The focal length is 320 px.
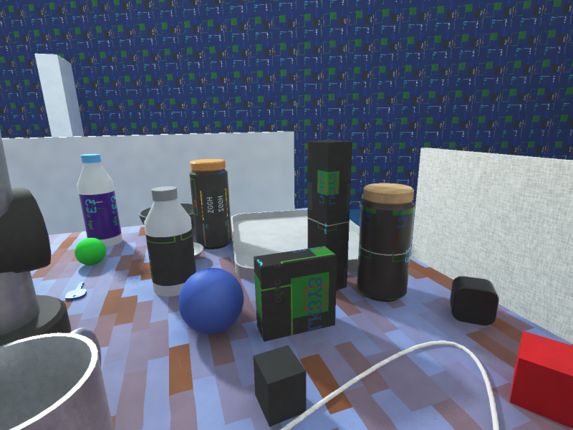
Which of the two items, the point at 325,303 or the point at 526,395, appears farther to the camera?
the point at 325,303

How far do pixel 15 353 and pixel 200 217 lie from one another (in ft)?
1.184

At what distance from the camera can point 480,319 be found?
34.4 cm

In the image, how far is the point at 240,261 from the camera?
1.669ft

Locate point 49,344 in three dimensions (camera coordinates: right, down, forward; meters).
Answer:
(-0.151, 0.083, 0.207)

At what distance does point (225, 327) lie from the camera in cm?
32.4

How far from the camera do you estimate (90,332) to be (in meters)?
0.239

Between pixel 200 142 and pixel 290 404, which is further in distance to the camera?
pixel 200 142

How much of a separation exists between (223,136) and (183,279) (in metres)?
0.598

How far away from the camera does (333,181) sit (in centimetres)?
37.9

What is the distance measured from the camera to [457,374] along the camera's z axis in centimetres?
28.0

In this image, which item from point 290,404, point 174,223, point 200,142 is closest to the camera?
point 290,404

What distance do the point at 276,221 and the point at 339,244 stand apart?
32.1 cm

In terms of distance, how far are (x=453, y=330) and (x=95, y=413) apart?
0.322m

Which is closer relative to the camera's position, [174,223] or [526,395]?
[526,395]

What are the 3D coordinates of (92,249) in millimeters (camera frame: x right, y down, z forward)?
(-296, 52, 495)

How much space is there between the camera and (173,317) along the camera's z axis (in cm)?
37.0

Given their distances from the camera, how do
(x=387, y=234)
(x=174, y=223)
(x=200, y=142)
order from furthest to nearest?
(x=200, y=142) → (x=174, y=223) → (x=387, y=234)

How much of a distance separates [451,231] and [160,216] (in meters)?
0.748

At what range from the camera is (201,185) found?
21.01 inches

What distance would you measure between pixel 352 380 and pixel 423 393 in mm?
56

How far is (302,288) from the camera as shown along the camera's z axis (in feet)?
1.063

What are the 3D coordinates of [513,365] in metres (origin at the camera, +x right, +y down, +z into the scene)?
(0.202, 0.134, 0.289)
